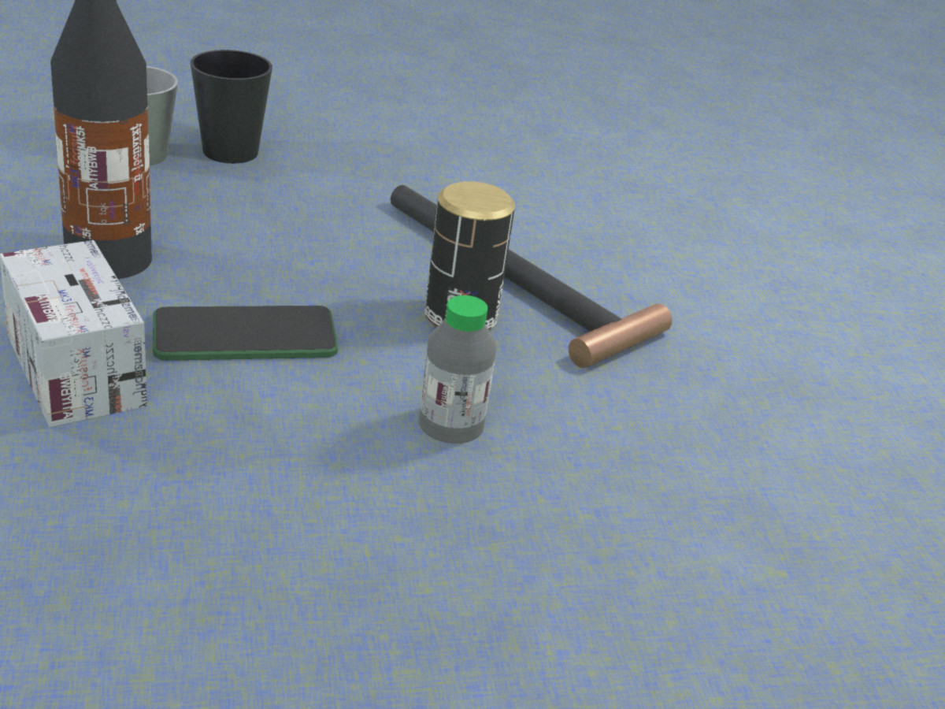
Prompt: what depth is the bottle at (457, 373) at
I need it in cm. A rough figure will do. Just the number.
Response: 90

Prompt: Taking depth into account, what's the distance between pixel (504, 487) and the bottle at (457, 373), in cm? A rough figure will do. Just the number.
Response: 9

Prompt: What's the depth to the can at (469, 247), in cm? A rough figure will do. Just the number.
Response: 101

